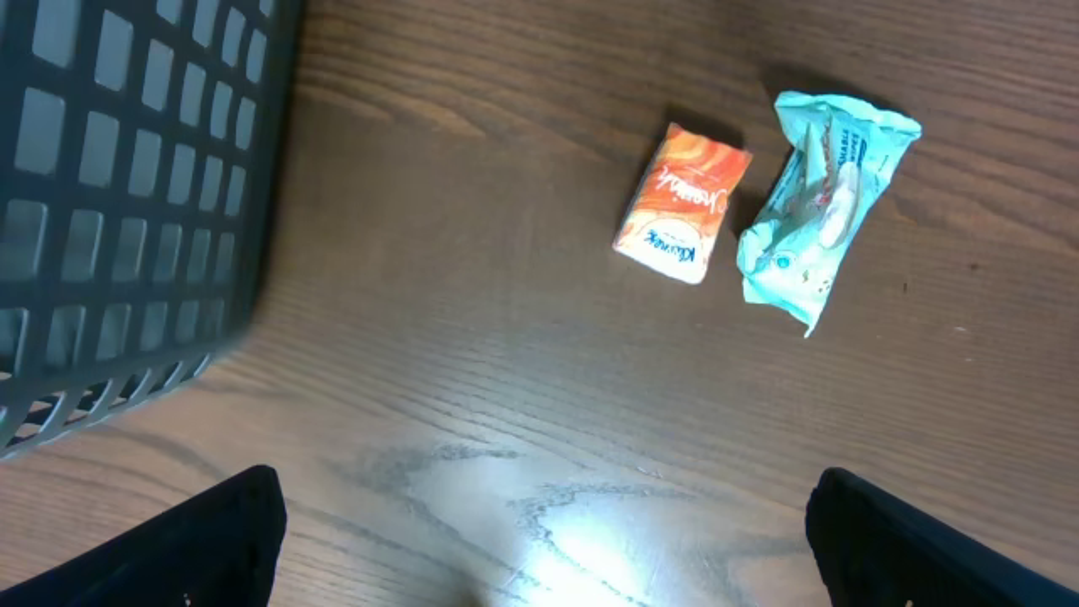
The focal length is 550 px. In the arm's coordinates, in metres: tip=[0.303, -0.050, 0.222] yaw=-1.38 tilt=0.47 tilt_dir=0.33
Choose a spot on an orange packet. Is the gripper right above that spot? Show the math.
Orange packet: at (668, 233)
Spot straight below the gripper: (569, 363)
Offset right in the picture ≈ 0.052 m
Offset up in the picture ≈ 0.073 m
Picture right, in the arm's axes = (cos(yaw), sin(yaw)) = (cos(-1.38), sin(-1.38)) = (0.190, -0.982)
Picture up, in the arm's axes = (-sin(yaw), cos(yaw)) = (0.982, 0.190)
Move = offset right * picture right + offset up * picture up = 0.052 * (0.190, -0.982) + 0.073 * (0.982, 0.190) = (0.082, -0.037) m
Goal = tip + move = (0.303, -0.050) + (0.082, -0.037) = (0.385, -0.087) m
Length of the move = sqrt(0.082^2 + (-0.037)^2) = 0.090 m
Lined up (within 0.02 m)? 0.090 >= 0.02, so no
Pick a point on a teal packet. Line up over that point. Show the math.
Teal packet: at (852, 137)
Spot straight below the gripper: (569, 363)
Offset right in the picture ≈ 0.140 m
Offset up in the picture ≈ 0.119 m
Picture right, in the arm's axes = (cos(yaw), sin(yaw)) = (cos(-1.38), sin(-1.38)) = (0.190, -0.982)
Picture up, in the arm's axes = (-sin(yaw), cos(yaw)) = (0.982, 0.190)
Move = offset right * picture right + offset up * picture up = 0.140 * (0.190, -0.982) + 0.119 * (0.982, 0.190) = (0.143, -0.115) m
Goal = tip + move = (0.303, -0.050) + (0.143, -0.115) = (0.446, -0.165) m
Length of the move = sqrt(0.143^2 + (-0.115)^2) = 0.184 m
Lined up to begin with (within 0.02 m)? 0.184 >= 0.02, so no
